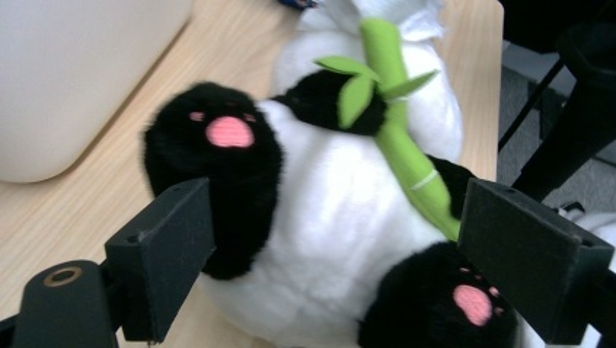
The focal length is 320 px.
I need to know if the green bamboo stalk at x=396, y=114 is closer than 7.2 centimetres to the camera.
no

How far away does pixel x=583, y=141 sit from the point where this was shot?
43.1 centimetres

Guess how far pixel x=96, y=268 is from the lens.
6.0 centimetres

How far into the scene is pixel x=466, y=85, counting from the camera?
33.6 centimetres

